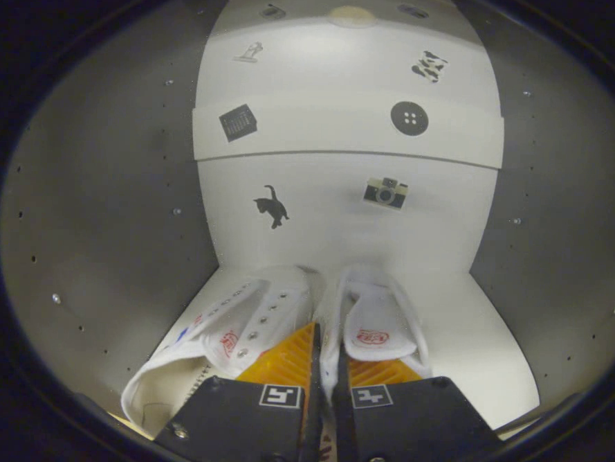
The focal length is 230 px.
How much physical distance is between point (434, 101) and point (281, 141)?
6.49 inches

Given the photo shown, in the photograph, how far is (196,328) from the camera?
5.24 inches

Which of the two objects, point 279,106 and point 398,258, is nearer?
point 279,106

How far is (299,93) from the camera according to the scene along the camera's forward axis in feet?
0.61

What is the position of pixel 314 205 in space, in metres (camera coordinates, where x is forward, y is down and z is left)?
(0.236, -0.031, -0.007)

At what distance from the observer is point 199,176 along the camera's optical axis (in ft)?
0.78

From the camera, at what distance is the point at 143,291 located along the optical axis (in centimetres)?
14.7

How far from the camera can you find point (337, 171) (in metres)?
0.22

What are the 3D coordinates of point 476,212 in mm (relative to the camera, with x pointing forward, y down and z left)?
(212, -28, -197)

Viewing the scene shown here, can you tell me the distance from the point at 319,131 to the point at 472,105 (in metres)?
0.17

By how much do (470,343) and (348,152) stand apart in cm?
23.8

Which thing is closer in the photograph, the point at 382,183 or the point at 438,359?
the point at 438,359

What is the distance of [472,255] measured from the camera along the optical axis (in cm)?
23.5

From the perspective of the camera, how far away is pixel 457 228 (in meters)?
0.22

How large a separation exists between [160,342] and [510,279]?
35.2cm

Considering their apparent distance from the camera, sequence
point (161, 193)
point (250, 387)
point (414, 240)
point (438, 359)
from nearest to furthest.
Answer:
point (250, 387) < point (438, 359) < point (161, 193) < point (414, 240)

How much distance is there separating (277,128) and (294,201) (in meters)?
0.09

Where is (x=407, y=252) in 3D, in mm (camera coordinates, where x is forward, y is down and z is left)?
(245, 28, -116)

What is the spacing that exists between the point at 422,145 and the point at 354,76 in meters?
0.11

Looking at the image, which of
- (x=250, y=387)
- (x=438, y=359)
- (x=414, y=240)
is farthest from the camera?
(x=414, y=240)

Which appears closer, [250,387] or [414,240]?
[250,387]

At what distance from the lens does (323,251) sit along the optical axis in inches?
10.19

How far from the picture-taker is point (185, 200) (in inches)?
8.48
